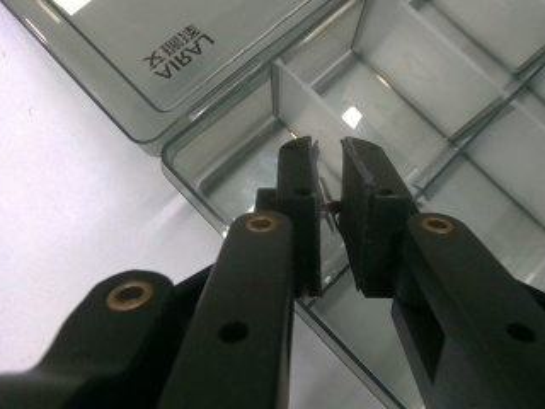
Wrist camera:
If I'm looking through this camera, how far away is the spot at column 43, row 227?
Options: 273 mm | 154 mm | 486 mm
154 mm
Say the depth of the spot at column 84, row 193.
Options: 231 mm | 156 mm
156 mm
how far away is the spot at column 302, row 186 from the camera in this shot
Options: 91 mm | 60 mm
91 mm
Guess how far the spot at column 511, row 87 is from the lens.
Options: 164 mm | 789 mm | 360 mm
164 mm
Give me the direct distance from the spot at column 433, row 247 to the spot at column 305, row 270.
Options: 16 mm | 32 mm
32 mm
